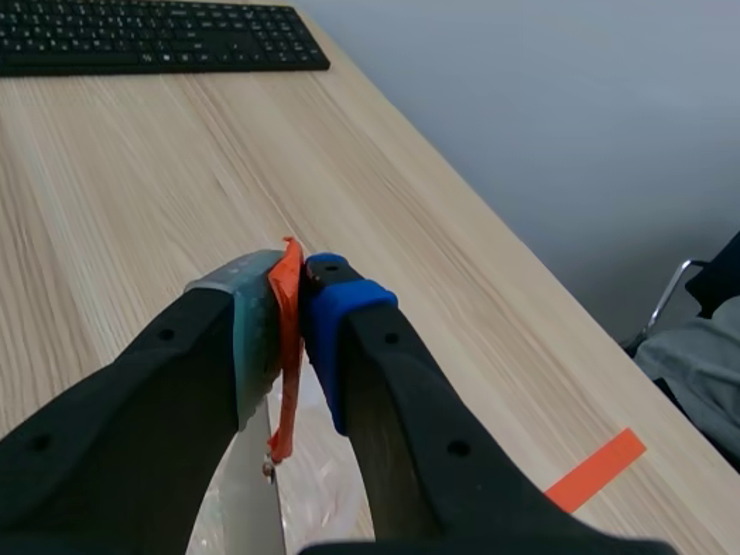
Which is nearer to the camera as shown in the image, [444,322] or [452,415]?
[452,415]

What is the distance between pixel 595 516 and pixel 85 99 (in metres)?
0.52

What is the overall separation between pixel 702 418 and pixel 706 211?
34.8 cm

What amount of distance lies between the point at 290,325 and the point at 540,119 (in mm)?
750

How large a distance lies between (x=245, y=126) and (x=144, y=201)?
0.14 meters

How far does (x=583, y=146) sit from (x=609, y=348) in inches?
16.27

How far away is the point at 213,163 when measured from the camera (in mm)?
472

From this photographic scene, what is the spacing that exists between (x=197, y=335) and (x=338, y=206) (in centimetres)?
41.1

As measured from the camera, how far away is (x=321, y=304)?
108 mm

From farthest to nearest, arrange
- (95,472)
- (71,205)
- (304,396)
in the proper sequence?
1. (71,205)
2. (304,396)
3. (95,472)

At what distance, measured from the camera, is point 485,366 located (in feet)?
1.41

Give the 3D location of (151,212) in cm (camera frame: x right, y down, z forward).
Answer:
(-16.8, -5.0, 41.6)

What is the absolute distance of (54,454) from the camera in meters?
0.06

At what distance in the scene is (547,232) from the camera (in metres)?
0.92

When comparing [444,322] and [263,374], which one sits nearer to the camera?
[263,374]

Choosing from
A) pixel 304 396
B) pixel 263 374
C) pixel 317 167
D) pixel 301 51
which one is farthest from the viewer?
pixel 301 51

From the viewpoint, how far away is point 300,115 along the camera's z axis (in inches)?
22.01

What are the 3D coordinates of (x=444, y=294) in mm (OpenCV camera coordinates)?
(61, 14, 466)

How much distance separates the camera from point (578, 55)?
2.343 feet

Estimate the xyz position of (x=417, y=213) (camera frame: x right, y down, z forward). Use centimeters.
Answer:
(4.4, -6.0, 52.2)

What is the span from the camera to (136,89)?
49.9cm

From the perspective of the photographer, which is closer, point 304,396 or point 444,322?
point 304,396

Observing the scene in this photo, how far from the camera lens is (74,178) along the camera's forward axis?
1.347 feet
